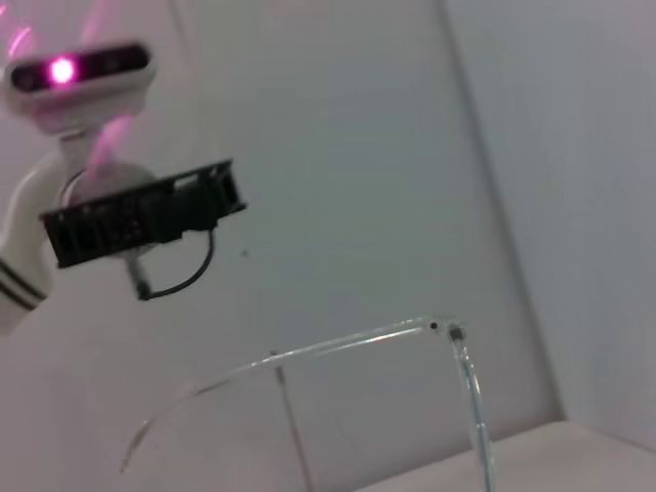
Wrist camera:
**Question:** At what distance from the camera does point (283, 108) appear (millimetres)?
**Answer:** 812 mm.

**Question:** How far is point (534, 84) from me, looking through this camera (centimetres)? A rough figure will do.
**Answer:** 76 cm.

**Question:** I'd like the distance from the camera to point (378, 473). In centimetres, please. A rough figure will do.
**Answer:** 87 cm.

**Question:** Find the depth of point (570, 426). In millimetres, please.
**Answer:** 895 mm.

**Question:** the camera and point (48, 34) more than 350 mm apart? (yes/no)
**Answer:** Yes.

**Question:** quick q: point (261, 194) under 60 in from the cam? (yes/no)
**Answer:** Yes.

